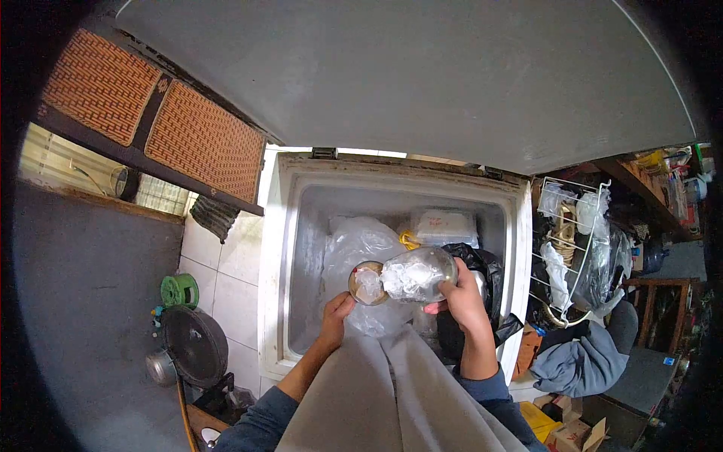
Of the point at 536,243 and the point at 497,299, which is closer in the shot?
the point at 497,299

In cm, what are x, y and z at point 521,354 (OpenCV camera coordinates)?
(57.0, 44.8, 63.0)

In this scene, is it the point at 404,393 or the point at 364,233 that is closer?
the point at 404,393

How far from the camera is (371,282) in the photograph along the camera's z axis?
371 millimetres

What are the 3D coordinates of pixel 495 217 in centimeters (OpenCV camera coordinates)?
(29.4, -3.6, 47.4)

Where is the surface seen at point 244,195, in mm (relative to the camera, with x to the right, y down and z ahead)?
(-621, -190, 1044)

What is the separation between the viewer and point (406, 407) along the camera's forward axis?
23.8 cm

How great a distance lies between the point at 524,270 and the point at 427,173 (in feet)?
0.93

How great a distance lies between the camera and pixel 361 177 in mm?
424

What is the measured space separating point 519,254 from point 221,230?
148.8 cm

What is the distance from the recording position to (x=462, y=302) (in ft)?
0.94

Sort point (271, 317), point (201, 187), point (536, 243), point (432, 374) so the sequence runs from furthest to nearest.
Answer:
point (201, 187)
point (536, 243)
point (271, 317)
point (432, 374)

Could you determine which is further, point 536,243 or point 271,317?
point 536,243

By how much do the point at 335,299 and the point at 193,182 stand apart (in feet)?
2.29

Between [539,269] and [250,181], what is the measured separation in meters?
1.27

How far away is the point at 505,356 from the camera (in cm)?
37.5

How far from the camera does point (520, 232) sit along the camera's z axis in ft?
1.33

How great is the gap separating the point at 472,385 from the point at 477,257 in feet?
0.83

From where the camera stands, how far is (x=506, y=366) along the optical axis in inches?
14.74

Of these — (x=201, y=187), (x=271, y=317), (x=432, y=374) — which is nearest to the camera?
(x=432, y=374)

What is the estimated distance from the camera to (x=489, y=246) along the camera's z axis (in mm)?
492

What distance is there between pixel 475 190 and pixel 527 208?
5.20 inches

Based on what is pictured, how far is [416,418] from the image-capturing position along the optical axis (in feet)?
0.68
